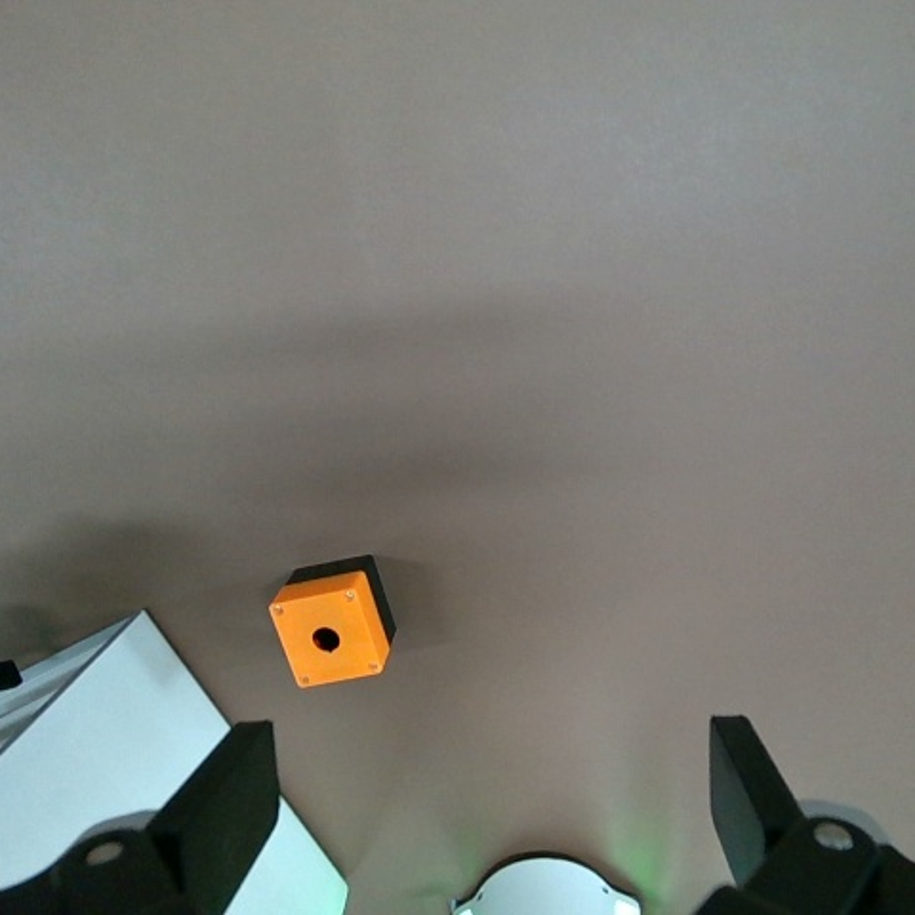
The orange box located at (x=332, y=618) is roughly 9.0 centimeters across.
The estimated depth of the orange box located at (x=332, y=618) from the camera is 57.4 centimeters.
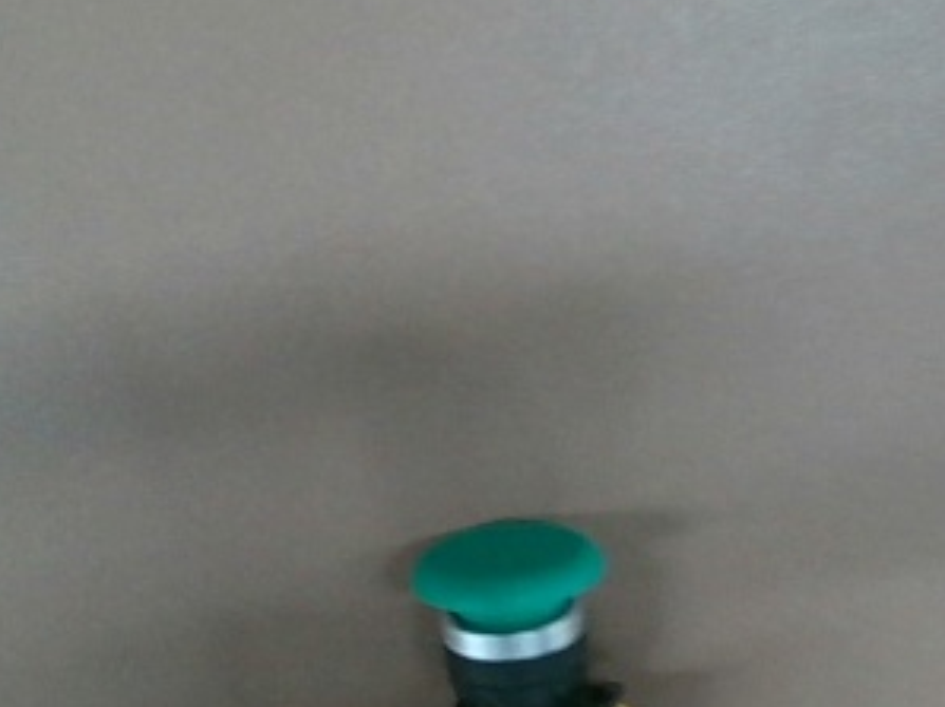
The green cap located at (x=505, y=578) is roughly 3.7 centimeters across.
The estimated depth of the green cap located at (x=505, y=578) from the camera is 24.0 centimeters.
